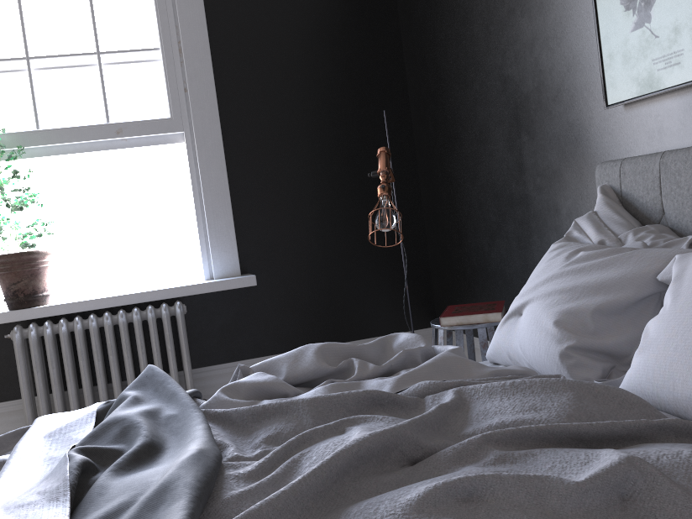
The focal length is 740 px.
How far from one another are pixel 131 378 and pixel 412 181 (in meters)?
2.37

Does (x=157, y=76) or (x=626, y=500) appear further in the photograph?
(x=157, y=76)

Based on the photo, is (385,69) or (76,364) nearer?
(76,364)

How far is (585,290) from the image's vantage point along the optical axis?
94.4 inches

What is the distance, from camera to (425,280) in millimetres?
5440

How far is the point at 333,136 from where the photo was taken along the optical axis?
5.23 metres

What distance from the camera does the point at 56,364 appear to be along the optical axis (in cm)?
444

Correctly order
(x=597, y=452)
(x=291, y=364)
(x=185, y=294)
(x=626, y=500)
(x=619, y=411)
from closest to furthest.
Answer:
(x=626, y=500) < (x=597, y=452) < (x=619, y=411) < (x=291, y=364) < (x=185, y=294)

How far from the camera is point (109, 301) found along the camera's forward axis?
4.57 m

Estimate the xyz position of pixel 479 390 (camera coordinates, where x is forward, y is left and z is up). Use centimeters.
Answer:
(192, -34, -34)

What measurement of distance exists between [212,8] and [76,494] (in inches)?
159

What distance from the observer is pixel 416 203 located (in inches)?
213

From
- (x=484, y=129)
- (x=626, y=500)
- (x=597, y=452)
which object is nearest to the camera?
(x=626, y=500)

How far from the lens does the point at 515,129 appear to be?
399 cm

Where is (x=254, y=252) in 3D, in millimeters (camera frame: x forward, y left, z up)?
(5098, 632, 49)

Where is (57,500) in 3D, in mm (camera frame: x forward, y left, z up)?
(1505, 587, -489)

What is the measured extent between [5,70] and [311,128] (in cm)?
200

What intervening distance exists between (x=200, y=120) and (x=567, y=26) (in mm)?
2434

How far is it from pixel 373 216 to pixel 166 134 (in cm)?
154

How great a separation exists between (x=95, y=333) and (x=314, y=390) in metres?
2.70

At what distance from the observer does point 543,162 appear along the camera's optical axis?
12.4ft

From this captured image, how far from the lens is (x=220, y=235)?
4.90 meters

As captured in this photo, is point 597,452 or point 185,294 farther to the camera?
point 185,294
